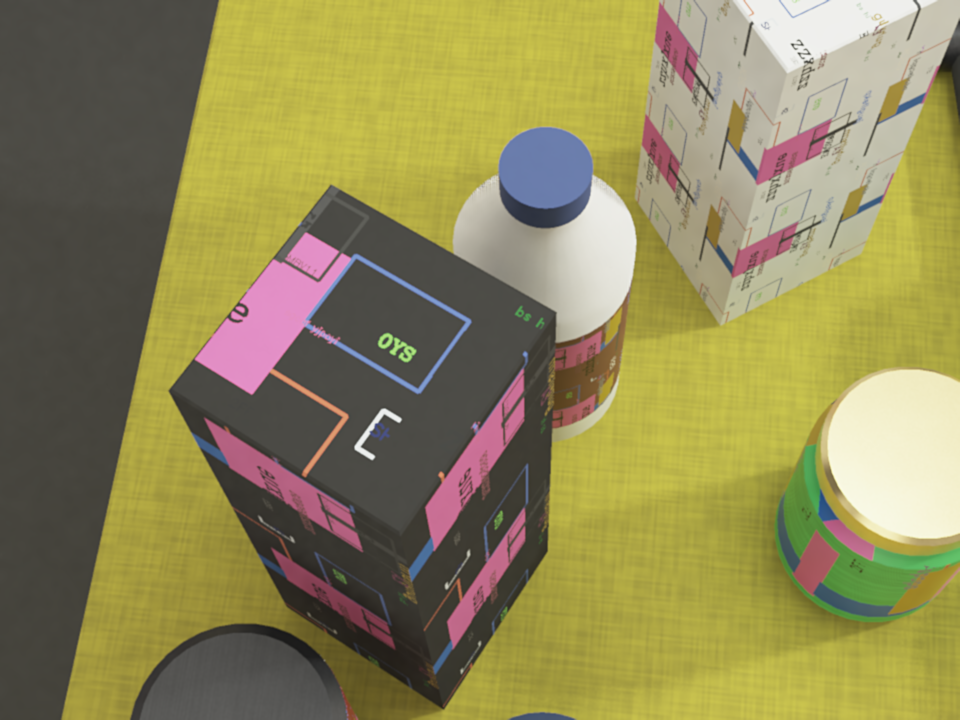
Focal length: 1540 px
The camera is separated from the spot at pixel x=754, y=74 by 49.6 cm.
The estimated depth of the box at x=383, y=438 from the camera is 39.2 cm.
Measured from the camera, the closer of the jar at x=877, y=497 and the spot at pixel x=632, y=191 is the jar at x=877, y=497.
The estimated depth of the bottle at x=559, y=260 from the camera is 50.5 cm.
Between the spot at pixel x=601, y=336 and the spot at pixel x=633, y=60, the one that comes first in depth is the spot at pixel x=601, y=336.
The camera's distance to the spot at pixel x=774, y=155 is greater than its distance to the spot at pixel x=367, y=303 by 11.4 cm.
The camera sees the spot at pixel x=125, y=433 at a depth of 63.0 cm.
